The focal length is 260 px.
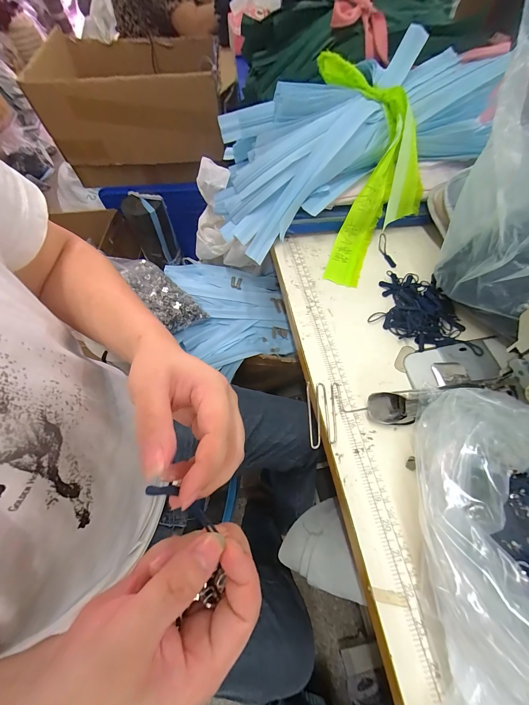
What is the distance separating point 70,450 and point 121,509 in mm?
110

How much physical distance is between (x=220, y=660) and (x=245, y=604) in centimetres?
2.7

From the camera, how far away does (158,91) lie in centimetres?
70.8

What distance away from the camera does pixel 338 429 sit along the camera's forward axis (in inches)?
12.42

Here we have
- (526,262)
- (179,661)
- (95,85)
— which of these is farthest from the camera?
(95,85)

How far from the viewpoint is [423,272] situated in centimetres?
42.6

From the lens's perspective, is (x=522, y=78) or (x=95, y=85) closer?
(x=522, y=78)

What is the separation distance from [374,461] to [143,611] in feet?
0.805

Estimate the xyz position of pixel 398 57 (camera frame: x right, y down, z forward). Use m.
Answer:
(0.210, -0.463, 0.415)

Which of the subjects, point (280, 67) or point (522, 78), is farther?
point (280, 67)

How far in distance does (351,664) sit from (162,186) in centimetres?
150.4

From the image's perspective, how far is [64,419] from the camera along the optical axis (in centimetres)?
23.1

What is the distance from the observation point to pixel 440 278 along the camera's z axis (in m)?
0.364

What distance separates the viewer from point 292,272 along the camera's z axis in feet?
1.397

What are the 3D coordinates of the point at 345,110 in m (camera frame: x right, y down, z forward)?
(0.122, -0.363, 0.397)

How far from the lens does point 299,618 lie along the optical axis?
44.7cm

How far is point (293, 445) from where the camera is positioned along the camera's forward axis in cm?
53.6

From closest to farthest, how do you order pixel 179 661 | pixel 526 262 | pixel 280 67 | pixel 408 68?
pixel 179 661
pixel 526 262
pixel 408 68
pixel 280 67

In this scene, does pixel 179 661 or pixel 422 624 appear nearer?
pixel 179 661

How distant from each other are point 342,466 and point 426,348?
0.651 ft

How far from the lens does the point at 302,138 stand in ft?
1.260

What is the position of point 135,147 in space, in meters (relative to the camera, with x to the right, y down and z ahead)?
(-0.397, -0.628, 0.811)

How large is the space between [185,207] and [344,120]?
2.491 ft
